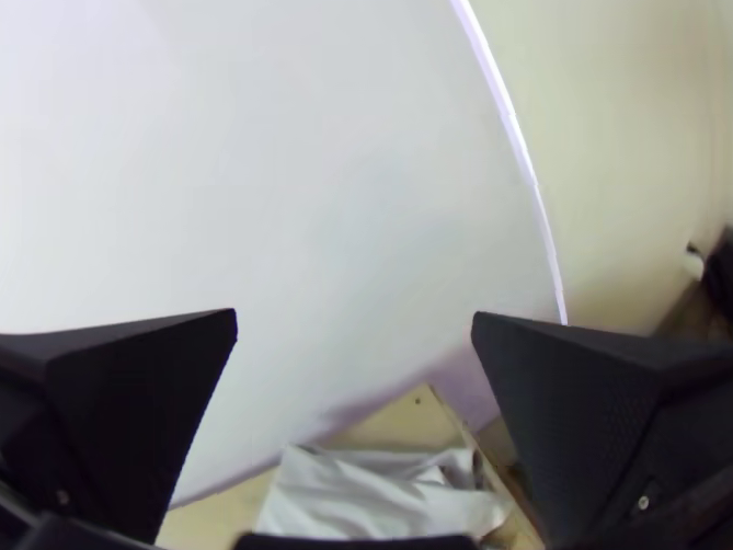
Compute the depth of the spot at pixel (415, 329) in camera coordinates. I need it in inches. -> Approximately 19.6 in.
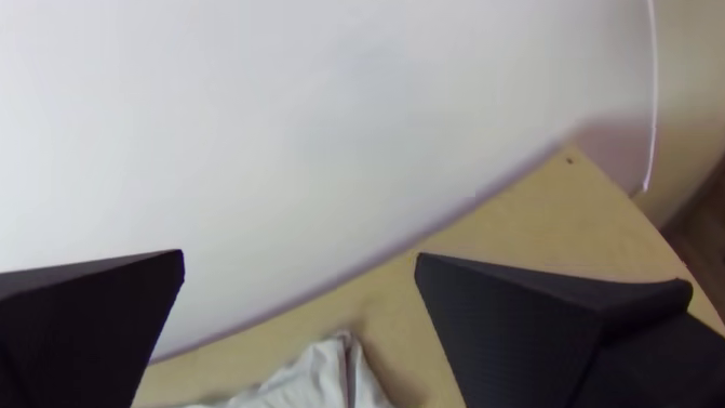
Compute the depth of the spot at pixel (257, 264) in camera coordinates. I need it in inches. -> Approximately 17.9 in.
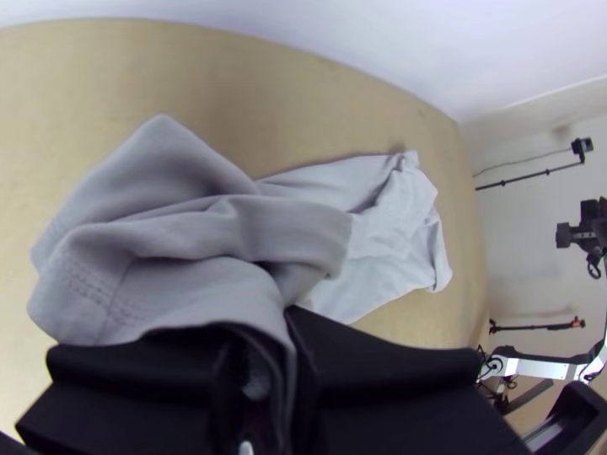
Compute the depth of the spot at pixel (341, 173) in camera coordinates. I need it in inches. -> Approximately 14.6 in.
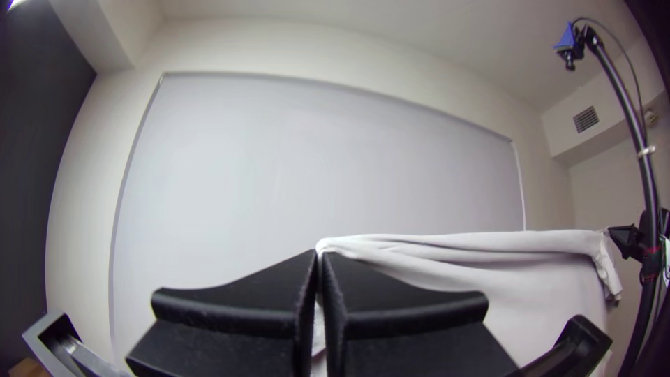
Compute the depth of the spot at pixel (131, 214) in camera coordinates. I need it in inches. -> Approximately 27.0 in.
